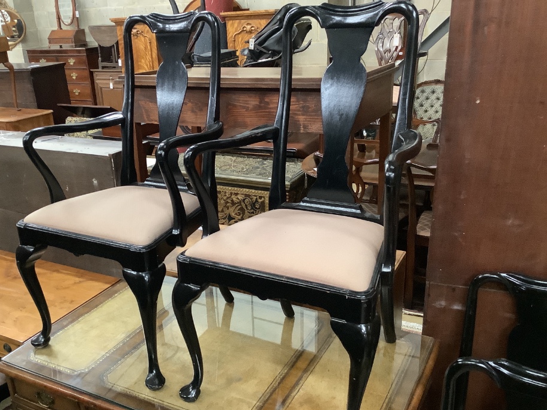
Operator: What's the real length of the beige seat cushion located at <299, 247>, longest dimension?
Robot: Physically, the beige seat cushion located at <299, 247> is about 0.48 m in length.
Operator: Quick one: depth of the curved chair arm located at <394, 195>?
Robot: The distance between the lens and the curved chair arm located at <394, 195> is 1.81 m.
